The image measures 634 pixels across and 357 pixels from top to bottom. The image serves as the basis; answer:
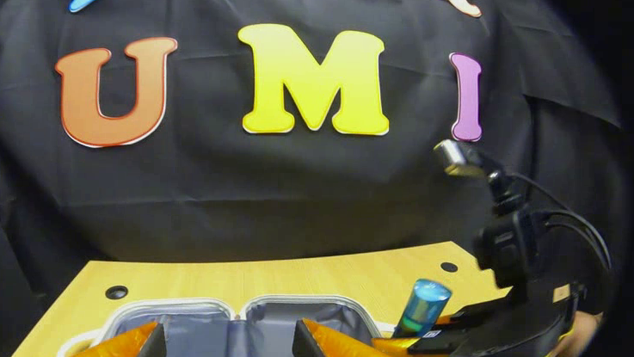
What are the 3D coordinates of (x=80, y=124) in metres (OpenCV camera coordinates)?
(-0.517, -0.168, 0.447)

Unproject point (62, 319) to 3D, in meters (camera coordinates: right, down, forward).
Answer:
(-0.451, 0.294, 0.276)

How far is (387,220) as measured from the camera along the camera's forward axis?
72.6cm

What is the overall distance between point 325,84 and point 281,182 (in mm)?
275

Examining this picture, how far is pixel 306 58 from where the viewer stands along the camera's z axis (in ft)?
1.896

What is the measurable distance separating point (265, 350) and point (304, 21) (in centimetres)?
75.8

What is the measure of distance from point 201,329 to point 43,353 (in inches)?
11.67

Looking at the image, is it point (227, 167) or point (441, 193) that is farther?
point (441, 193)

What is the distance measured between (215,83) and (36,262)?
0.754 meters

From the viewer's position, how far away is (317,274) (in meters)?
0.605

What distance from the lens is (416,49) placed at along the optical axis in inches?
25.70

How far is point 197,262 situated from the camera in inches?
23.41

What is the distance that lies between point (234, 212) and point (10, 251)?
64.1 centimetres

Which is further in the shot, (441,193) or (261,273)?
(441,193)

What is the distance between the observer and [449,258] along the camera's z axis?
2.350 feet

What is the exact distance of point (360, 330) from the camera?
386 millimetres

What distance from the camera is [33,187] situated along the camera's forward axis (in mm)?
406

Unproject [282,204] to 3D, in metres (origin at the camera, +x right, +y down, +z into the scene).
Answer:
(-0.078, 0.067, 0.628)

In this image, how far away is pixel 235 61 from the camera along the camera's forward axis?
1.765 feet

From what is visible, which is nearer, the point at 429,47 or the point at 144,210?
the point at 144,210

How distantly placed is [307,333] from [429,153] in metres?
0.691
